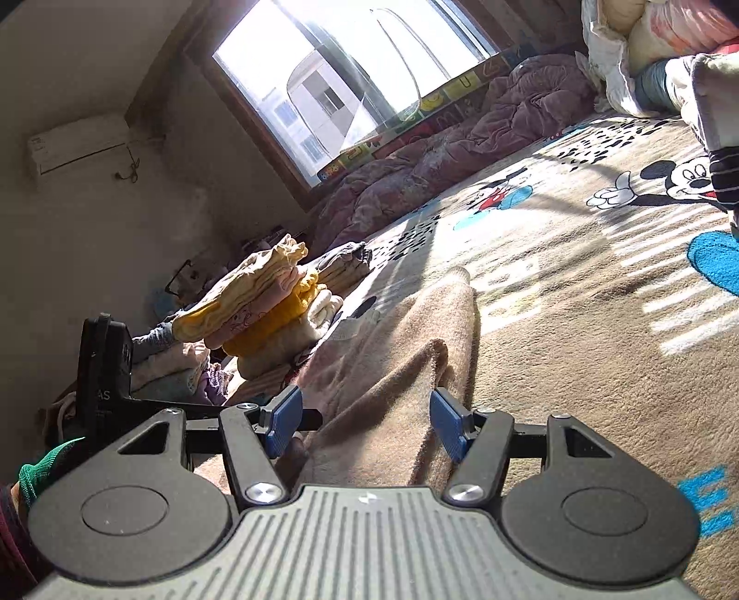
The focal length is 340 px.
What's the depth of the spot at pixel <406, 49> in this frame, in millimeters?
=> 1353 millimeters from the camera.
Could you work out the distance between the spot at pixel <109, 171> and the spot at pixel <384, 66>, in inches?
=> The distance is about 77.8 inches.
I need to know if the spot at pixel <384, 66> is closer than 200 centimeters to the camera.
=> Yes
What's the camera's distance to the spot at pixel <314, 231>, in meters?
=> It's about 2.005 meters away.
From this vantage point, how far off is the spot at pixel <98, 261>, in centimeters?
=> Estimated at 160.7 centimeters.
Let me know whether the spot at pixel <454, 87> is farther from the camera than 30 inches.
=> Yes
